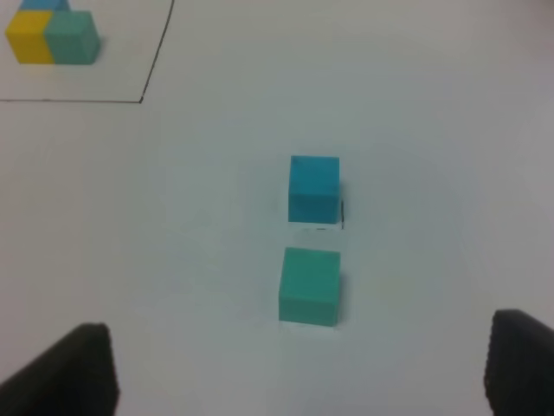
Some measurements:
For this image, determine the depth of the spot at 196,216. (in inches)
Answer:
17.6 in
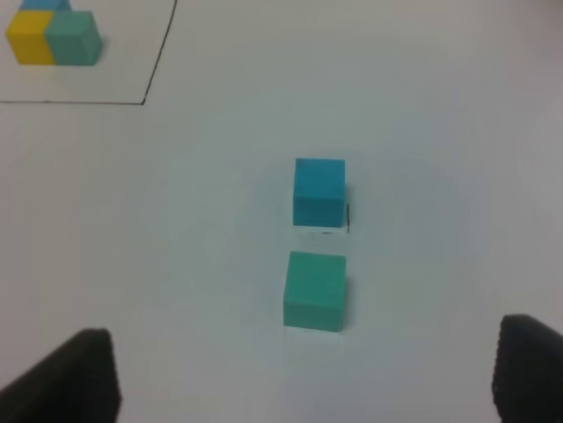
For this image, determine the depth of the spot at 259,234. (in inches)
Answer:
17.2 in
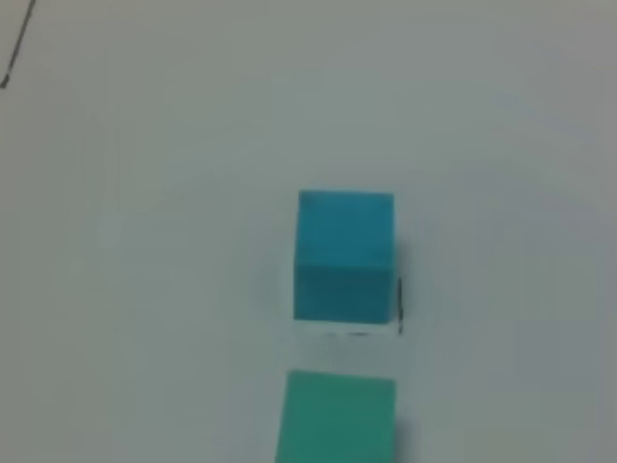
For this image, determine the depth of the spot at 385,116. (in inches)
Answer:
20.7 in
